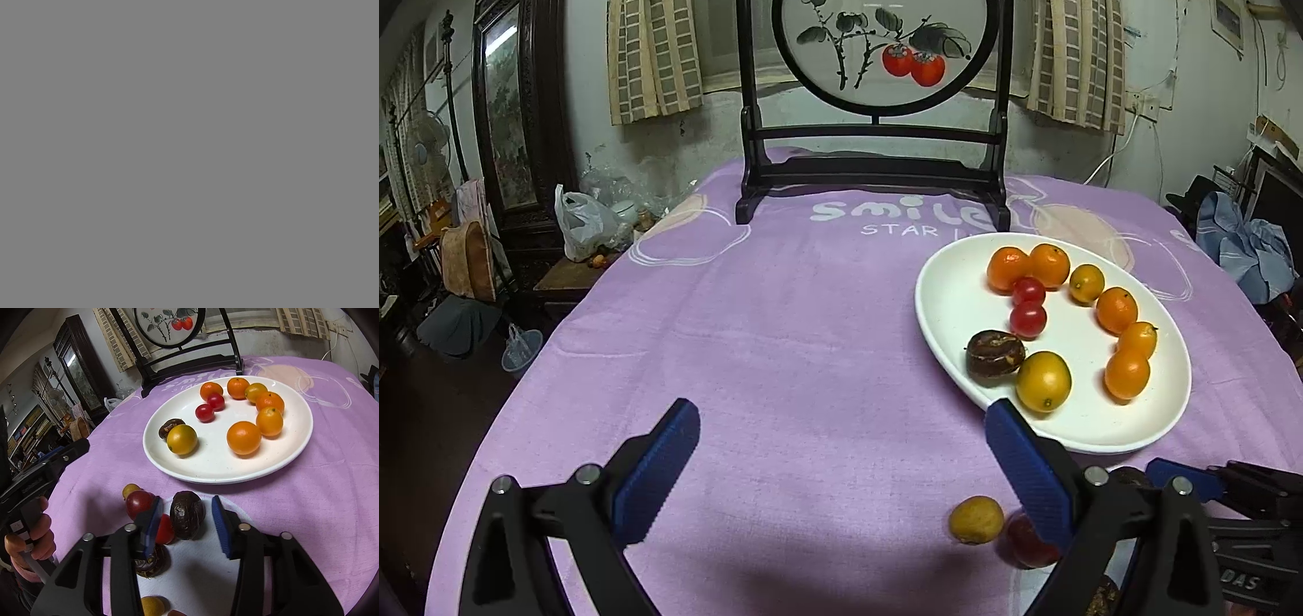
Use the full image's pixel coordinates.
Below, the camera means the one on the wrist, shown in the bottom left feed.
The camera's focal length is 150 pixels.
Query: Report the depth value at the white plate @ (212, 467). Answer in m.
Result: 0.168 m
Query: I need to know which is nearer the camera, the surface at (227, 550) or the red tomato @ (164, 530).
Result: the surface at (227, 550)
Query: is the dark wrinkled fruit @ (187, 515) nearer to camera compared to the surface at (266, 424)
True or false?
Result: true
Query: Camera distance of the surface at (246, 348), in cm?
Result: 69.1 cm
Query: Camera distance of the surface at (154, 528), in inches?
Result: 3.3 in
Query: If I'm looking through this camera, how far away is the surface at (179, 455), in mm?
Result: 199 mm
